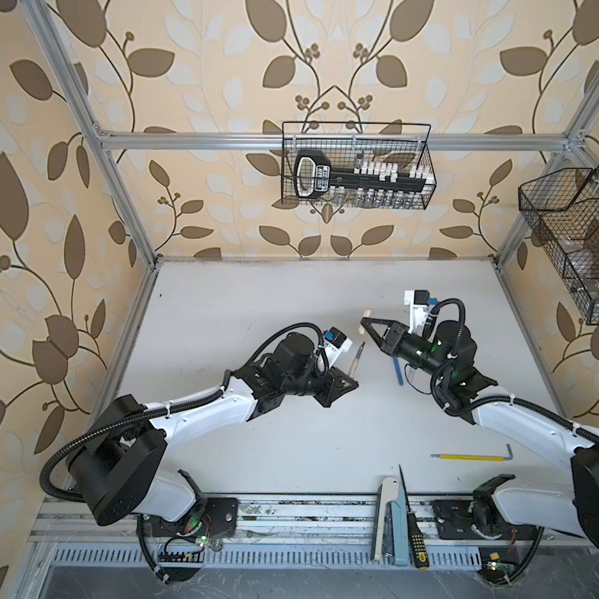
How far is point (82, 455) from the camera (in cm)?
45.7
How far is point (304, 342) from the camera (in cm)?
66.2
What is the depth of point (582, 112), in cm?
86.7
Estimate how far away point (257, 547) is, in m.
0.723
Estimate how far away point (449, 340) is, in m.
0.628
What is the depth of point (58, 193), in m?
0.819
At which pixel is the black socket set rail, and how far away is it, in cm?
(372, 183), 83.5 cm
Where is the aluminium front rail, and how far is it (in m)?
(183, 535), 0.666 m
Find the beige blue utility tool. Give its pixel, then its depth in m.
(388, 499), 0.749 m
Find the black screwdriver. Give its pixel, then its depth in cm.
(419, 552), 69.0 cm
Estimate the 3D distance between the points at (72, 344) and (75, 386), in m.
0.101
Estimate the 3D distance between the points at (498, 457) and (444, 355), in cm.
38.4
